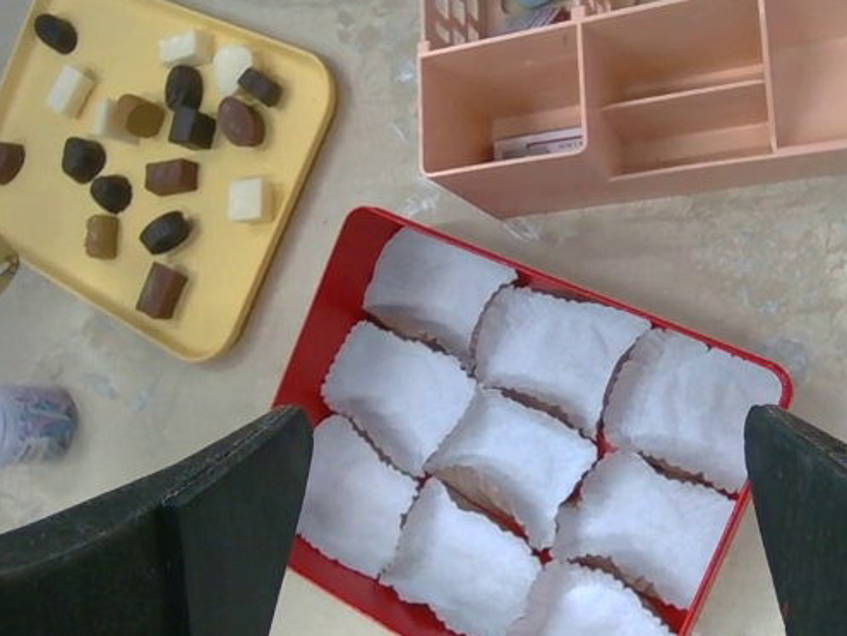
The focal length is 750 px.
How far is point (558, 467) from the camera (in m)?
0.409
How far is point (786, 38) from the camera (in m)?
0.360
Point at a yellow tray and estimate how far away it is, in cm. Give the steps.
Location: (36, 210)
Edges: (82, 297), (201, 14)
Apparent size = sqrt((201 - 82)**2 + (297 - 14)**2) = 307 px
Actual size ~ 22.3 cm
Distance = focal length * actual size / apparent size = 750 * 22.3 / 307 = 54.5 cm
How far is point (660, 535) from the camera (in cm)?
38.5
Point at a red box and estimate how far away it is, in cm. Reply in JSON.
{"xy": [335, 312], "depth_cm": 42.8}
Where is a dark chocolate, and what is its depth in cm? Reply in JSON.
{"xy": [83, 158], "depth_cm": 54.0}
